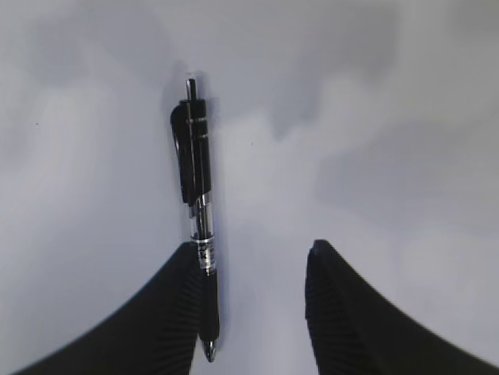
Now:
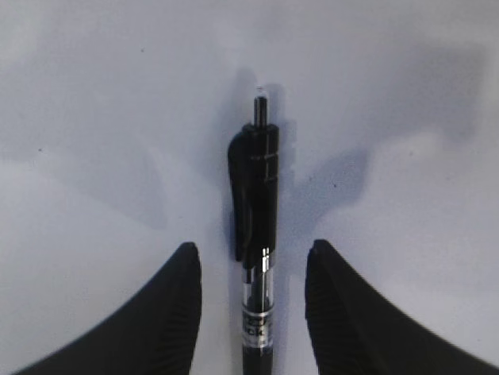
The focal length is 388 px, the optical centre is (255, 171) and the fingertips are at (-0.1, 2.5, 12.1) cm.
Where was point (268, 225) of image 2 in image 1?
[203, 169]
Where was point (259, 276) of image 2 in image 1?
[200, 209]
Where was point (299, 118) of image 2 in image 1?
[222, 94]
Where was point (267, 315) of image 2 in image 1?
[209, 241]
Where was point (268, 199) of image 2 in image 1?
[201, 150]
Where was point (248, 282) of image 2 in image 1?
[193, 216]
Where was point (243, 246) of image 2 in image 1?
[187, 190]
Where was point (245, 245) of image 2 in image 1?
[188, 188]
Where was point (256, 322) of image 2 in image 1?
[200, 248]
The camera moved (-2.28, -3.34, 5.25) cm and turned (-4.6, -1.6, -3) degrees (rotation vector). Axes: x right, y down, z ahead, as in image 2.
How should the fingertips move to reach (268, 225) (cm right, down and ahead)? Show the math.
In image 1: (203, 169)
Lens distortion: small
Corrected for the turn = (203, 169) rotated by (4.6, 1.6, 3) degrees = (215, 135)
Parallax in y = 135 − 225 = -90 px
Pixels from centre = 135 − 171 = -36 px
Depth = (focal length × move down − pixels from centre × move ahead) / parallax = (388 × (-3.34) − (-36) × 5.25) / (-90) = (-1295.92 − (-189)) / (-90) = -1106.92 / (-90) = 12.3 cm
Right of the camera = (x − centre x) × depth / focal length = (268 − 255) × 12.3 / 388 = 0.4 cm
Down from the camera = (y − centre y) × depth / focal length = (225 − 171) × 12.3 / 388 = 1.7 cm
From the fingertips = (right, down, depth) − fingertips = (0.4, 1.7, 12.3) − (-0.1, 2.5, 12.1) = (0.5, -0.8, 0.2) cm
Between the fingers? maybe
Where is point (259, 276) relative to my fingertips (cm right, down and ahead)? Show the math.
In image 1: (200, 209)
Lens distortion: small
Corrected for the turn = (200, 209) rotated by (4.6, 1.6, 3) degrees = (210, 175)
Parallax in y = 175 − 276 = -101 px
Pixels from centre = 175 − 171 = 4 px
Depth = (focal length × move down − pixels from centre × move ahead) / parallax = (388 × (-3.34) − 4 × 5.25) / (-101) = (-1295.92 − 21) / (-101) = -1316.92 / (-101) = 13.0 cm
Right of the camera = (x − centre x) × depth / focal length = (259 − 255) × 13.0 / 388 = 0.1 cm
Down from the camera = (y − centre y) × depth / focal length = (276 − 171) × 13.0 / 388 = 3.5 cm
From the fingertips = (right, down, depth) − fingertips = (0.1, 3.5, 13.0) − (-0.1, 2.5, 12.1) = (0.2, 1.0, 0.9) cm
Between the fingers? maybe
